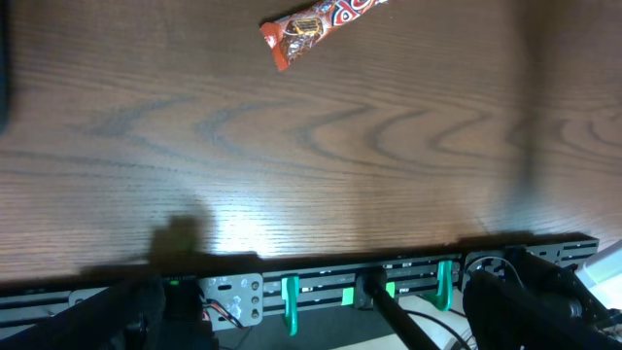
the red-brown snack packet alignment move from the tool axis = 0.023 m to the left, then 0.059 m up
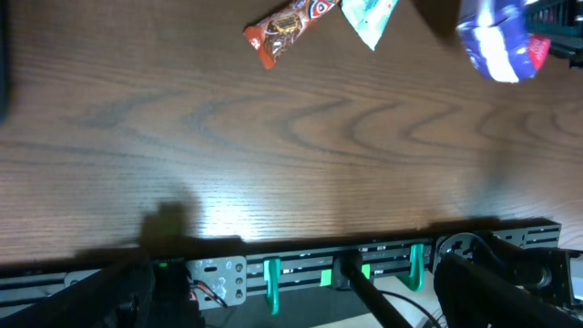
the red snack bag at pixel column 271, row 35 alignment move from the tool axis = 0.026 m to the left, then 0.055 m up
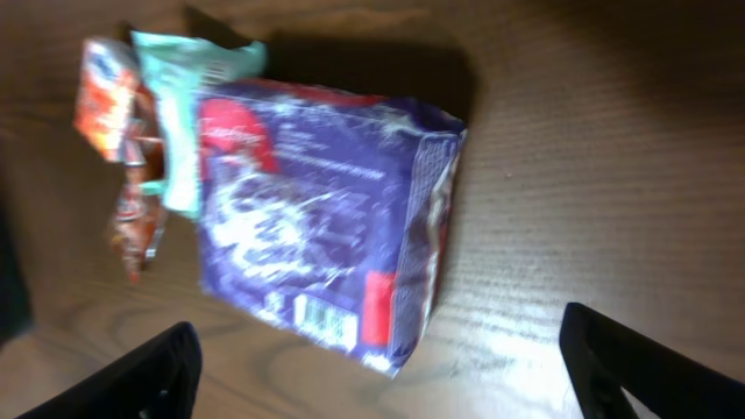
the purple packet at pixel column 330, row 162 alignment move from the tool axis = 0.016 m to the left, then 0.025 m up
